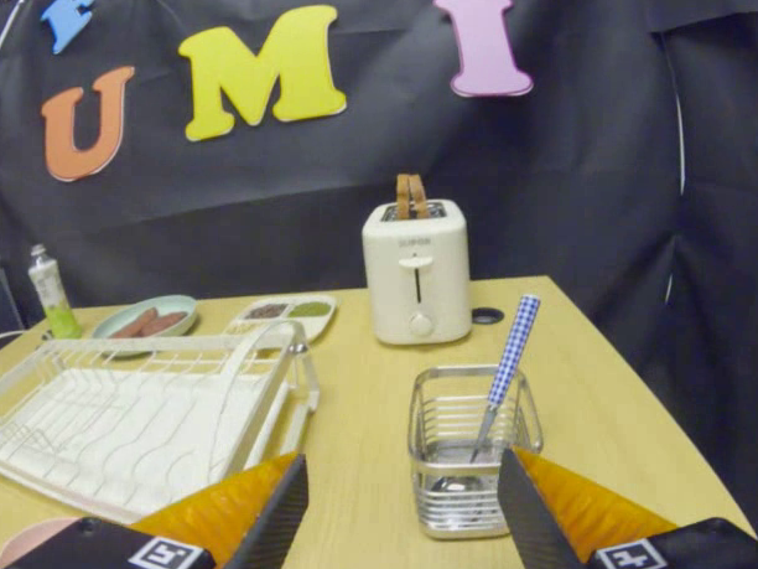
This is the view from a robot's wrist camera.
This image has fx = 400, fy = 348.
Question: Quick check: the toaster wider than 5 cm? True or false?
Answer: true

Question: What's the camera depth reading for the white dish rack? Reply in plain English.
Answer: I'd estimate 32.3 cm.

